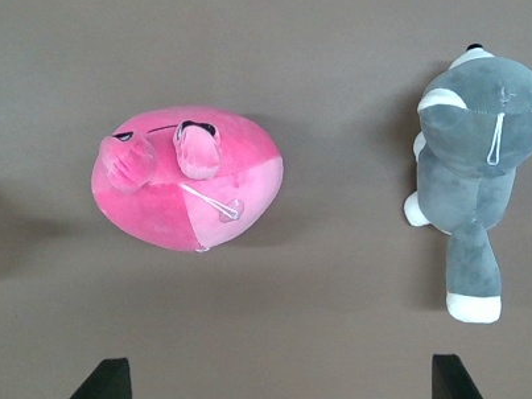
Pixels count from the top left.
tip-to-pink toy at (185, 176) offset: Left by 10 centimetres, then up by 3 centimetres, then forward by 28 centimetres
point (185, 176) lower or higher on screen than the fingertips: Higher
